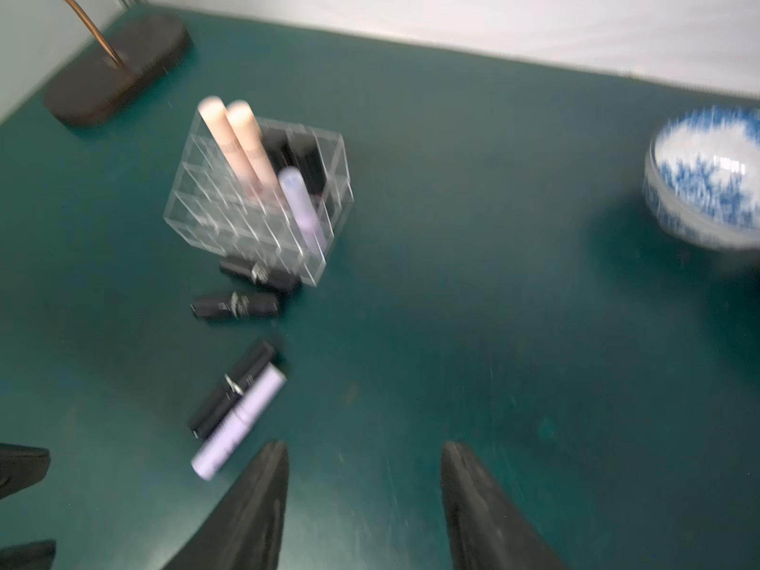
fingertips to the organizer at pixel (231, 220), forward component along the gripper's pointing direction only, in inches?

10.3 inches in the pointing direction.

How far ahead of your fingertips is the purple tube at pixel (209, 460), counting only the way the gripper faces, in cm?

About 9.1 centimeters.

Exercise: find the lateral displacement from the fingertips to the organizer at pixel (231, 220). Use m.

0.134 meters left or so.

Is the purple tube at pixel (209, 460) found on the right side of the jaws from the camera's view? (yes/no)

No

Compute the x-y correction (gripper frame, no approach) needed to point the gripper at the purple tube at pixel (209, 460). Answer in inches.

It's 4.3 inches left and 5.1 inches down.

